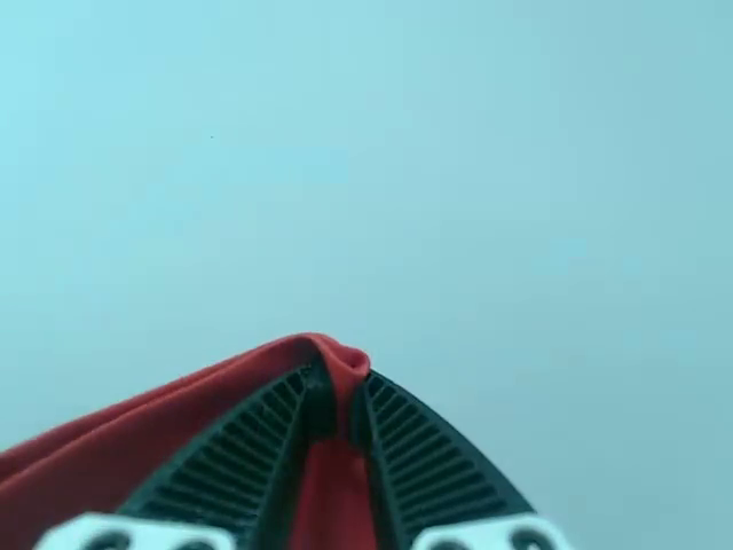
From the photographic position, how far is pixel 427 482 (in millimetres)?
88

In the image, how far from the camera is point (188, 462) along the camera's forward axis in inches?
3.53

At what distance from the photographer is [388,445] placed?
9.8 cm

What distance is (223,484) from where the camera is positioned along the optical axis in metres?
0.087

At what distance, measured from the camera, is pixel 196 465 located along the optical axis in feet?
0.295
